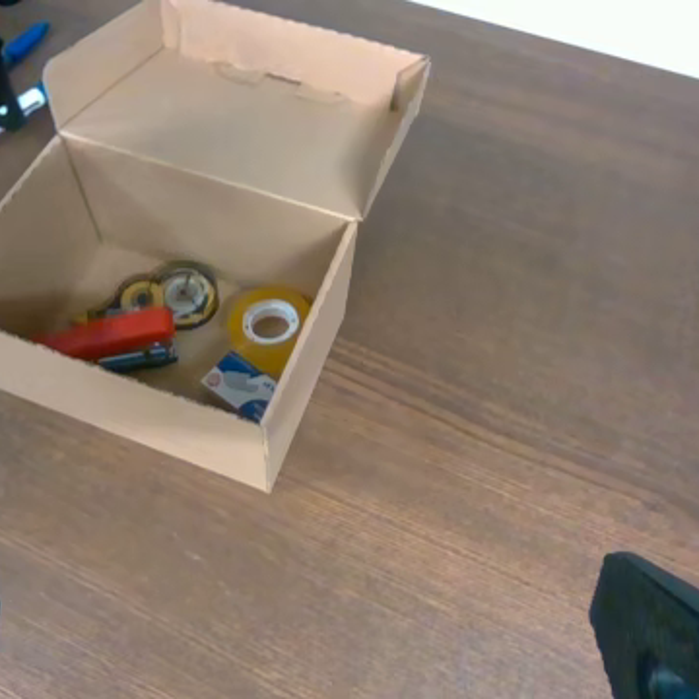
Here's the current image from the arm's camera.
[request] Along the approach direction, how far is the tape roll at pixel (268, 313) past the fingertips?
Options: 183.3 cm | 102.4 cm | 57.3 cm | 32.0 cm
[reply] 32.0 cm
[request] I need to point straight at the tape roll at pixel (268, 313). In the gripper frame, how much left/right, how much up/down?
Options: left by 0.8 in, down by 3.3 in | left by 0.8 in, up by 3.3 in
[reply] left by 0.8 in, down by 3.3 in
